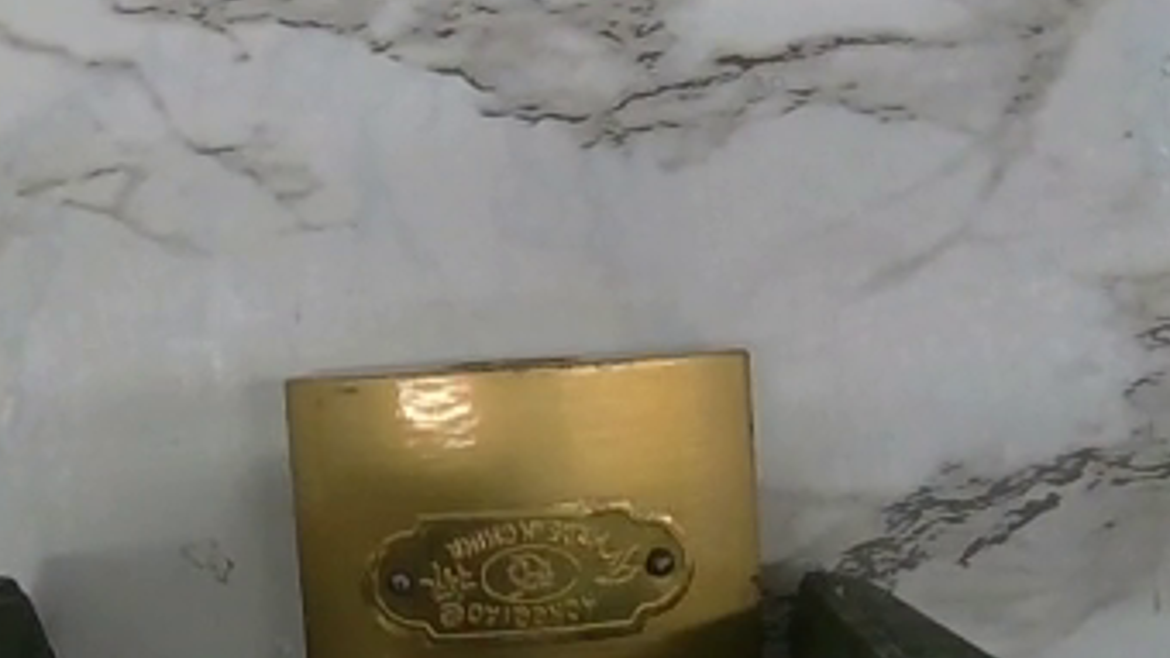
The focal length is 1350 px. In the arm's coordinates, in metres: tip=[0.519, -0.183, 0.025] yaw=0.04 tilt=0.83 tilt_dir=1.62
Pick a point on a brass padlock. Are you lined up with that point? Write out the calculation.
Brass padlock: at (524, 532)
Where the gripper would land if it went straight down: (415, 606)
Error right in the picture ≈ 0.011 m
Error up in the picture ≈ 0.010 m
Picture right, in the arm's axes = (cos(yaw), sin(yaw)) = (cos(0.04), sin(0.04)) = (0.999, 0.040)
Picture up, in the arm's axes = (-sin(yaw), cos(yaw)) = (-0.040, 0.999)
Move = error right × picture right + error up × picture up = 0.011 × (0.999, 0.040) + 0.010 × (-0.040, 0.999) = (0.011, 0.010) m
Goal = tip + move = (0.519, -0.183) + (0.011, 0.010) = (0.530, -0.173) m
Distance to move = √(0.011² + 0.010²) = 0.015 m
Lined up (within 0.02 m)? 0.015 < 0.02, so yes
